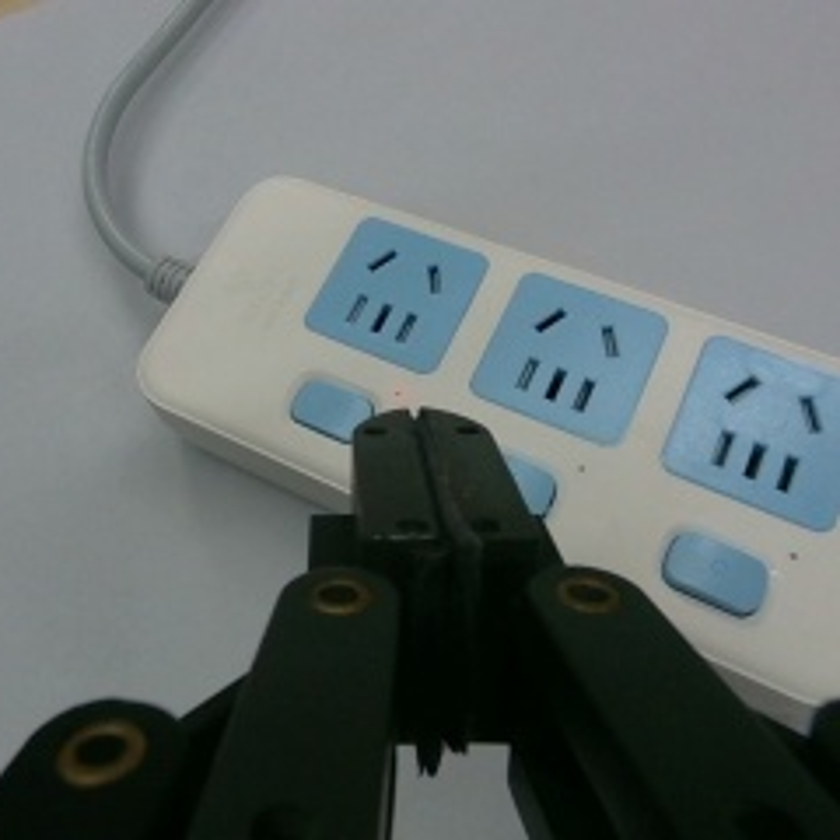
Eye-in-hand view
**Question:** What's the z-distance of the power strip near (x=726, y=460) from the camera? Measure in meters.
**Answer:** about 0.153 meters

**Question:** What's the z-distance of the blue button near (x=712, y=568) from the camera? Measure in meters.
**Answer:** about 0.143 meters

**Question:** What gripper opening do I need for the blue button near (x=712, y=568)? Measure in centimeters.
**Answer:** about 1.1 centimeters

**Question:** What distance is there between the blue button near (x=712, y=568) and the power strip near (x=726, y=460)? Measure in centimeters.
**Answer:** about 2.3 centimeters

